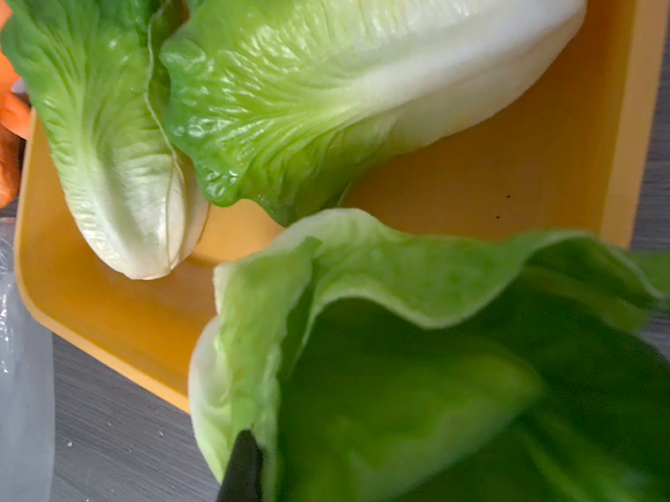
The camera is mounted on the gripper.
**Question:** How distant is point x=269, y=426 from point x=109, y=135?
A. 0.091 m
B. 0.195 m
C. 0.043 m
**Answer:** B.

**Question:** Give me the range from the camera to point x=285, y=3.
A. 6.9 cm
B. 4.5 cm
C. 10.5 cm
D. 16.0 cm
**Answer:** D.

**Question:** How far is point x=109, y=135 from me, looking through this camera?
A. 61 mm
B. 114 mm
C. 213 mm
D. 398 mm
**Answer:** C.

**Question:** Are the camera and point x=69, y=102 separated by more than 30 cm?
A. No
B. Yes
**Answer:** A.

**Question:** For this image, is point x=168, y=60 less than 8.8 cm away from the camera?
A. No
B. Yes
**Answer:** A.

